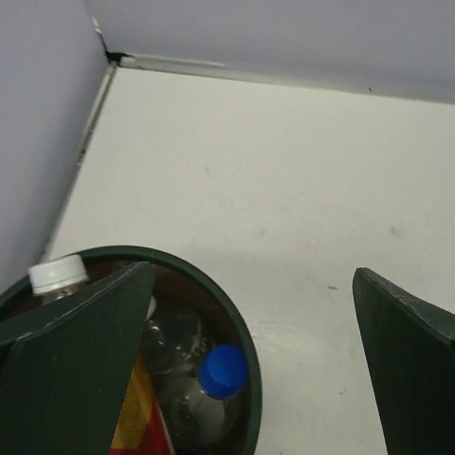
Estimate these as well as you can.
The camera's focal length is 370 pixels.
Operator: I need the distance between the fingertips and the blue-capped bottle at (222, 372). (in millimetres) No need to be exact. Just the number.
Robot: 114
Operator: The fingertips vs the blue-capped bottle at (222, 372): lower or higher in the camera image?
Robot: higher
